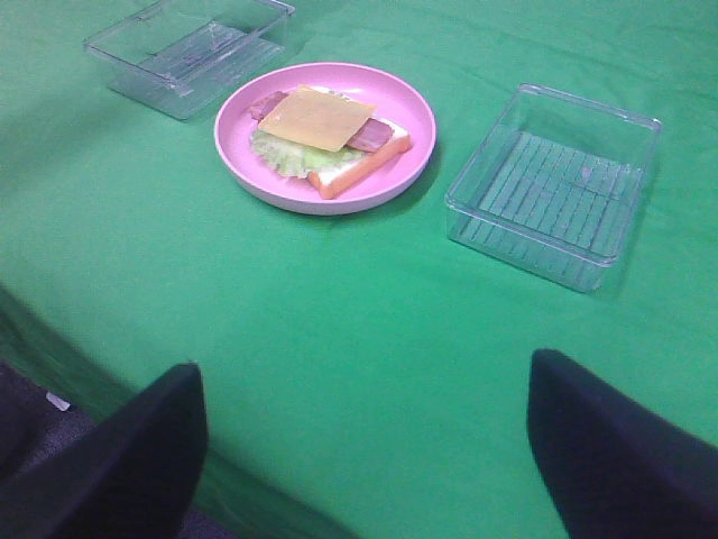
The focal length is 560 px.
Checking point <128, 174> against point <157, 49>, the farther from the camera turns out to be point <157, 49>.
Measured from the camera, point <104, 371> is 15.9 inches away.
Looking at point <595, 263> and point <371, 70>, what sits nearer the lens is point <595, 263>.
The estimated distance from point <371, 70> to point <595, 263> is 12.1 inches.
A straight line from point <157, 49> to point <459, 247> would be 17.0 inches long.
Measured from the camera, point <18, 51> is 25.6 inches away.
